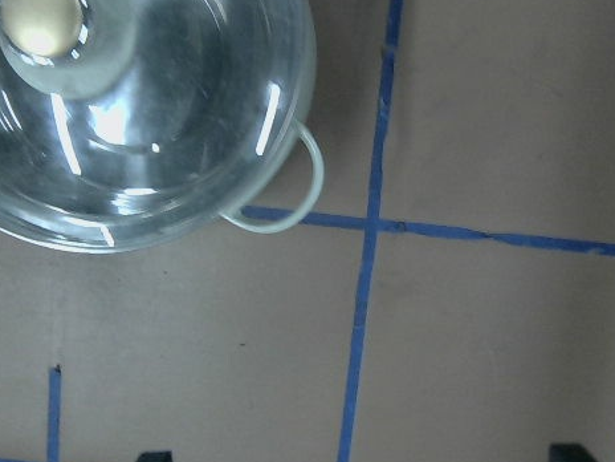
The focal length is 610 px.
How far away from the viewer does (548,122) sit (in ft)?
1.529

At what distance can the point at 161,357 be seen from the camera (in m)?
0.507

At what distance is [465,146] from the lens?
471 mm

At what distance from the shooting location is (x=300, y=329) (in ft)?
1.637

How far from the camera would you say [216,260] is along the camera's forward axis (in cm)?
49.2

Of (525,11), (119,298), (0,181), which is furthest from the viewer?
(119,298)

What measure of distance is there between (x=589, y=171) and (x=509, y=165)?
0.062 metres

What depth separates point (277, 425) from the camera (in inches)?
20.18

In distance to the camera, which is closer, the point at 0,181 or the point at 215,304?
the point at 0,181

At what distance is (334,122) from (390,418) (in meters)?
0.247

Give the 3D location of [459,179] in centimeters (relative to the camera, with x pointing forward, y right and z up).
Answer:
(47.5, 11.8, 4.0)

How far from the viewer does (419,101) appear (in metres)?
0.467

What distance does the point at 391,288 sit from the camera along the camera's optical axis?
1.610 ft

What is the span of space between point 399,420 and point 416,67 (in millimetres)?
285

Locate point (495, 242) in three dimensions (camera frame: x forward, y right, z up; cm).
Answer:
(48.2, 14.8, -0.9)

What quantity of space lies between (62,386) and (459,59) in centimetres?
41.5

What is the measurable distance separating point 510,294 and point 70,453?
1.284 feet

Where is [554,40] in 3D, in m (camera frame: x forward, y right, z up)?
(0.456, 0.185, 0.143)

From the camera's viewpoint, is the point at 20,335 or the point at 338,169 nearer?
the point at 338,169

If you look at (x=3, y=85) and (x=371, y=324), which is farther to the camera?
(x=371, y=324)

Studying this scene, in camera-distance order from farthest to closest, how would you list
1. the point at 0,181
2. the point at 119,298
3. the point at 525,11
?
the point at 119,298, the point at 525,11, the point at 0,181

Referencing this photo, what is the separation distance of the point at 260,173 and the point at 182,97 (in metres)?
0.111

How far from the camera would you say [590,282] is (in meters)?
0.484
